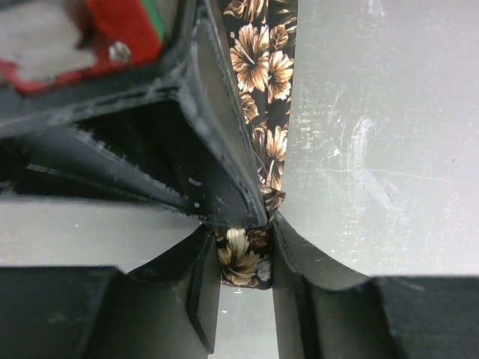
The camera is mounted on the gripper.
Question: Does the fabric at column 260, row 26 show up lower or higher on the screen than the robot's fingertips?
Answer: higher

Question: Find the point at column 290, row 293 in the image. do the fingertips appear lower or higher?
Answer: higher

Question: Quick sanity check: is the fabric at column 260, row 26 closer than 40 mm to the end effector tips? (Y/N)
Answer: N

